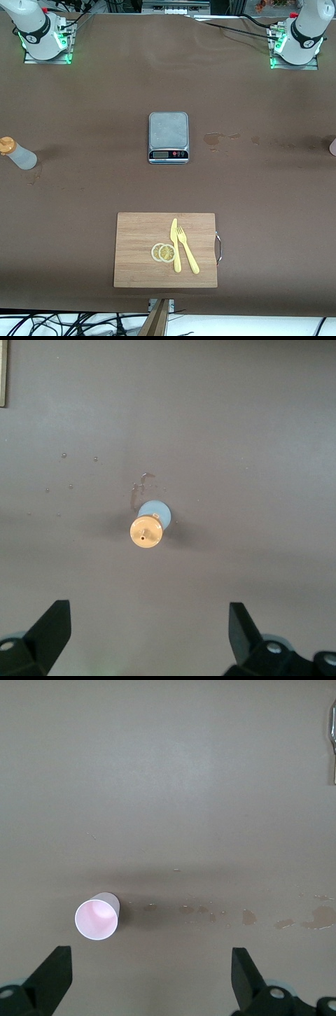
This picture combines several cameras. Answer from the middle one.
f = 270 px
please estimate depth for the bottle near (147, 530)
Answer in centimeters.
Maybe 43.3 centimeters.
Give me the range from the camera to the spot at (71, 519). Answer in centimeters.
Estimated at 60.7 centimeters.
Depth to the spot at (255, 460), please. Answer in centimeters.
It's 57.2 centimeters away.
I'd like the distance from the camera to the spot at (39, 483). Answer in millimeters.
The spot at (39, 483) sits about 598 millimeters away.
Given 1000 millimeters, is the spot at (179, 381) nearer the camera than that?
Yep
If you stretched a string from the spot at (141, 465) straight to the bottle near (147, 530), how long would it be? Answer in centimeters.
Around 19.9 centimeters.
